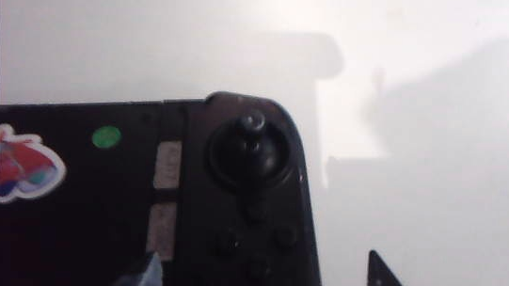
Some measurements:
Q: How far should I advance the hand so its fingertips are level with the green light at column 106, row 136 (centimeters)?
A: Estimated 6.7 cm.
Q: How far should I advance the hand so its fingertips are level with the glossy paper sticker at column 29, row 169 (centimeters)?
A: Estimated 5.1 cm.
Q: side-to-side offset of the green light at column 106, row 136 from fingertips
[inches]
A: Approximately 2.6 in left.
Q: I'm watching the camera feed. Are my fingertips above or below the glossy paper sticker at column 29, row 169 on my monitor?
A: In the shot, the fingertips are below the glossy paper sticker at column 29, row 169.
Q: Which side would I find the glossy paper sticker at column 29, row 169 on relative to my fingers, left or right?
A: Left, as far as I can tell.
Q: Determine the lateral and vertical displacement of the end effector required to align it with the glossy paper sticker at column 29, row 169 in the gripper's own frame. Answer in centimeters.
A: It's 8.9 cm left and 2.3 cm down in the gripper's frame.
